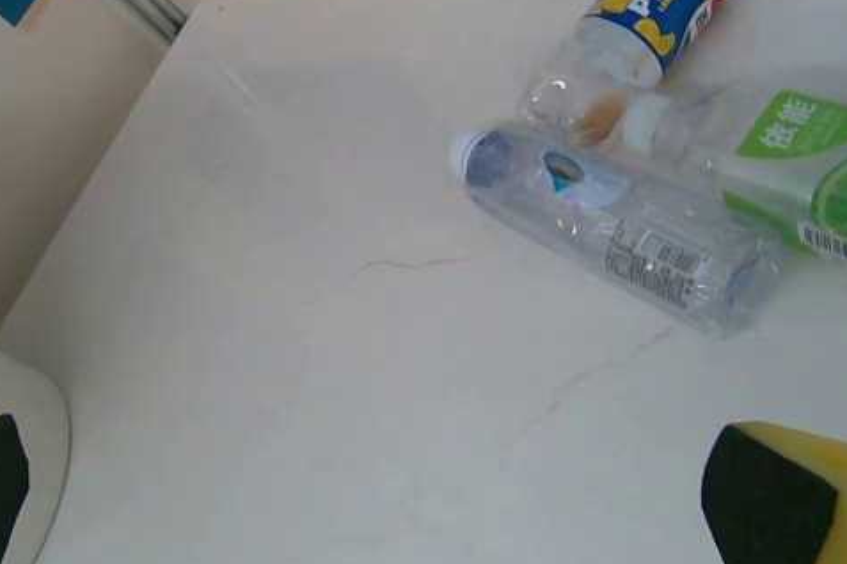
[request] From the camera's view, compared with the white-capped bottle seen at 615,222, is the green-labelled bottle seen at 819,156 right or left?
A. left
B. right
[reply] B.
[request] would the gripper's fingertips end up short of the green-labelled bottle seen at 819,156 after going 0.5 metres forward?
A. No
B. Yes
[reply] A.
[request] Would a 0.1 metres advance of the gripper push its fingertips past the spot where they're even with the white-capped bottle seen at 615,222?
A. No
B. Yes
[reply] A.
